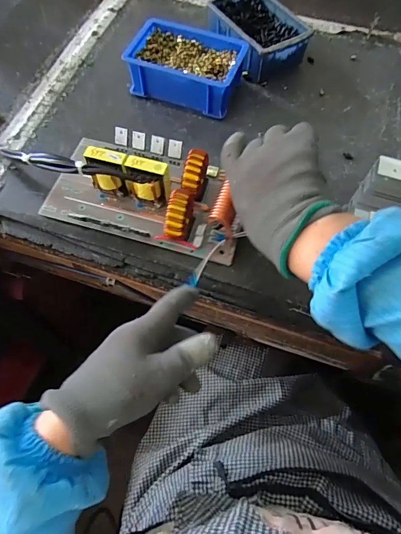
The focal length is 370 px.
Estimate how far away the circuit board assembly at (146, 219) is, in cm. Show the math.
Edges: (49, 191), (237, 242)
Physical span ≈ 21.9 cm
Apparent span = √((237 - 49)² + (242 - 191)²) = 195 px
Depth = focal length · physical span / apparent span = 370 · 21.9 / 195 = 41.6 cm
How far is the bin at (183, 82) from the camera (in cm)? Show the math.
Edges: (124, 51), (238, 84)
Physical span ≈ 16.7 cm
Apparent span = √((238 - 124)² + (84 - 51)²) = 119 px
Depth = focal length · physical span / apparent span = 370 · 16.7 / 119 = 51.9 cm
